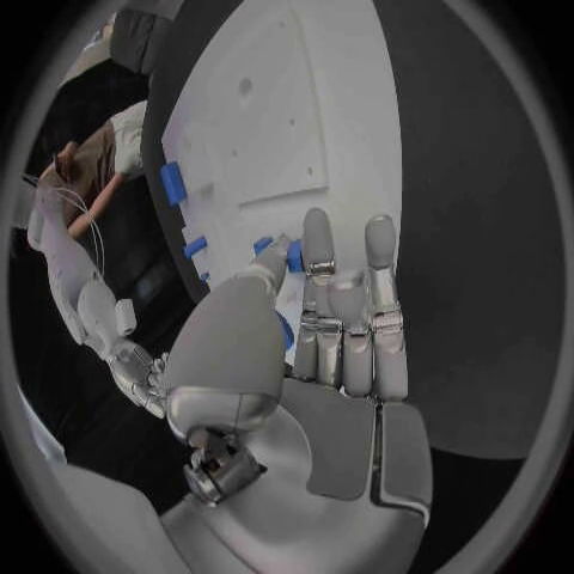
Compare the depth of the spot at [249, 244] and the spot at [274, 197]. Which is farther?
The spot at [249, 244].
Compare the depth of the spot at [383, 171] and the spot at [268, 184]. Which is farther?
The spot at [268, 184].
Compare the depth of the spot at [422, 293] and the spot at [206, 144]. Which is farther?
The spot at [206, 144].
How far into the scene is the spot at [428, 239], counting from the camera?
3.4in.
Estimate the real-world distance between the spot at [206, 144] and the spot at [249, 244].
4.6in.
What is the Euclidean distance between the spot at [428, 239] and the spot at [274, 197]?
5.1in.
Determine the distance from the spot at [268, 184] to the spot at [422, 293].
5.7in.
